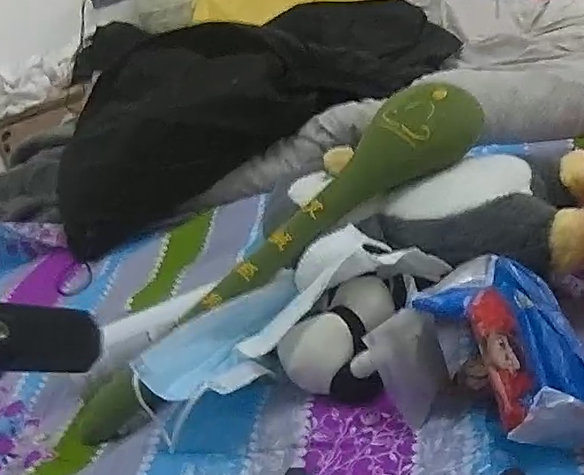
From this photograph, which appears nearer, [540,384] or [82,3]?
[540,384]

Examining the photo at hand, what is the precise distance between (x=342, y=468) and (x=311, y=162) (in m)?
0.445

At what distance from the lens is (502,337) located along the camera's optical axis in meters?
0.368

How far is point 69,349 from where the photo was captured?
17.9cm

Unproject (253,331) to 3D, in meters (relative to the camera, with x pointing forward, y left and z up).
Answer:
(0.521, 0.032, -0.076)

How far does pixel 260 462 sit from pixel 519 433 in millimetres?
181

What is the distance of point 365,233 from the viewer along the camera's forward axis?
1.737 ft

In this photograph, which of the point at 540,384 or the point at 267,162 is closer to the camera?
the point at 540,384

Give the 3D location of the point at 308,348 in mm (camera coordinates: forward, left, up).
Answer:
(455, -11, -80)

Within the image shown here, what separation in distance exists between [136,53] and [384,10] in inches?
18.20

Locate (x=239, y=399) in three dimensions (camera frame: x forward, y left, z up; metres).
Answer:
(0.484, 0.042, -0.124)

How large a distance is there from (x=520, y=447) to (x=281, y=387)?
19.3 centimetres

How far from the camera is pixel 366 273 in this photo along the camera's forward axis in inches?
19.50

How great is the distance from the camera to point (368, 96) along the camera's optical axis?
0.806 metres

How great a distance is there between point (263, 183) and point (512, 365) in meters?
0.490

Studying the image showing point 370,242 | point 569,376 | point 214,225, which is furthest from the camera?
point 214,225

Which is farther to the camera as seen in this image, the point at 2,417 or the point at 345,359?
the point at 2,417

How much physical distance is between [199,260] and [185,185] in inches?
4.93

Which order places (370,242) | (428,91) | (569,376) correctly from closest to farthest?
(569,376) < (370,242) < (428,91)

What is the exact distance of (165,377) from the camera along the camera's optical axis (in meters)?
0.450

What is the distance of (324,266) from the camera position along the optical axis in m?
0.497

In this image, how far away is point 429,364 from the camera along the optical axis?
417 millimetres

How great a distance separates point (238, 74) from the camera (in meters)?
0.787
